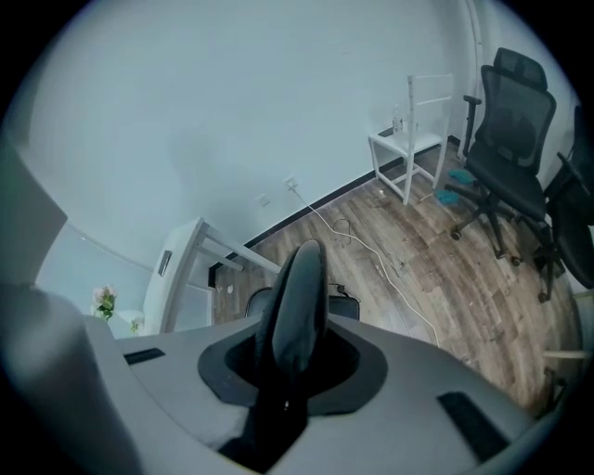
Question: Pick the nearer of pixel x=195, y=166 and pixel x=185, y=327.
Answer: Pixel x=195, y=166

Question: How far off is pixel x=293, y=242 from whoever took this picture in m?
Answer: About 1.254m

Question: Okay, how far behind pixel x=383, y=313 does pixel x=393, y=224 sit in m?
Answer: About 0.211m

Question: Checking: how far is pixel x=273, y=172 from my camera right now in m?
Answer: About 0.945m

